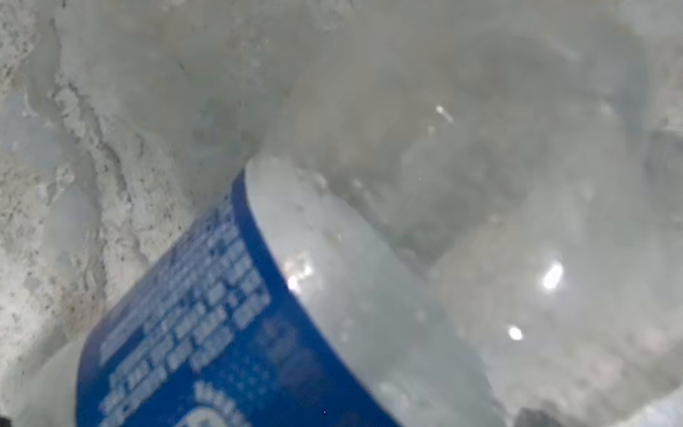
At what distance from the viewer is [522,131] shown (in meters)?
0.120

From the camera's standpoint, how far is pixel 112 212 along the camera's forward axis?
0.131 meters

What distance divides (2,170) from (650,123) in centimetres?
14.5

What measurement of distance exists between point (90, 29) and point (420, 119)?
78mm

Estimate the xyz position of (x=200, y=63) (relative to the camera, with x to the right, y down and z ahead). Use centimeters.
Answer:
(-3.2, -3.2, 12.2)

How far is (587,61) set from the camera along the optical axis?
0.116 metres

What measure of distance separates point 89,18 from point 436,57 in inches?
3.13

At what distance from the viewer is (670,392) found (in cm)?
13.0

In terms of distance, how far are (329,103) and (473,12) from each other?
0.034 metres

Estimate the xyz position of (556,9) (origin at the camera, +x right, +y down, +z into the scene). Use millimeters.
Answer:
(42, -39, 115)

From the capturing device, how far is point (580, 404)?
0.129m

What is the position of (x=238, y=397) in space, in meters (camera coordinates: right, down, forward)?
(-0.014, 0.022, 0.078)

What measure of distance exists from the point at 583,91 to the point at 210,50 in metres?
0.078

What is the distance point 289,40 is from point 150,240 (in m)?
0.055

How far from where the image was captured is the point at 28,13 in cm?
12.2

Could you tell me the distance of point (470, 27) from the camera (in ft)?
0.383

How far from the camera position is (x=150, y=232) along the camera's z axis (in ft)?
0.432

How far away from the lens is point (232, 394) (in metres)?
0.078
